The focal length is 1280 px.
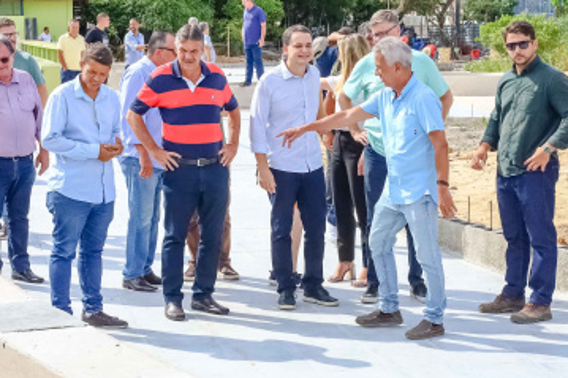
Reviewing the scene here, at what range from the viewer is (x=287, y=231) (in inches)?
330

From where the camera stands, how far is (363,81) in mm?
8665

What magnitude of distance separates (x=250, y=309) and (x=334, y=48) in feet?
15.5

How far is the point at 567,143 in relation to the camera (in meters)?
7.85

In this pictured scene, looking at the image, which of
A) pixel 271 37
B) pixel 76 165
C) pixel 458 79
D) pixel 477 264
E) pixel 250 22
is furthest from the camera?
pixel 271 37

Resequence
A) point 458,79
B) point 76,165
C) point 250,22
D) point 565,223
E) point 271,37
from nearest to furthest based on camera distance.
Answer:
1. point 76,165
2. point 565,223
3. point 250,22
4. point 458,79
5. point 271,37

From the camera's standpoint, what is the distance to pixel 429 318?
7.68 meters

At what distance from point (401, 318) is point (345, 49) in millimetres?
2088

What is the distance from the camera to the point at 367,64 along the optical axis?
864 centimetres

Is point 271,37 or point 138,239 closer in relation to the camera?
point 138,239

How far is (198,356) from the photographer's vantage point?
715cm

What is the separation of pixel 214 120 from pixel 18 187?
1.79 m

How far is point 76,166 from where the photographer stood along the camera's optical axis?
24.8 ft

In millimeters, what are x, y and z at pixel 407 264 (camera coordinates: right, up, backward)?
(959, -592, -10049)

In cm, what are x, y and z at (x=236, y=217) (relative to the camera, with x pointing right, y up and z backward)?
(-45, -27, -1202)

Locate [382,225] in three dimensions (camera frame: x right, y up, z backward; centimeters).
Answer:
(59, -22, -782)

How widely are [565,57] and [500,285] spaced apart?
70.4 feet

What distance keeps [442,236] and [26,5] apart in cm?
3621

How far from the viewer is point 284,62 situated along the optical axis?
8.49m

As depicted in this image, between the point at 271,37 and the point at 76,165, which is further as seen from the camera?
the point at 271,37

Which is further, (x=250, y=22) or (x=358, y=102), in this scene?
(x=250, y=22)

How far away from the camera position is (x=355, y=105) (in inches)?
349

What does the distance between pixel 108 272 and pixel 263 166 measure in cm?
195
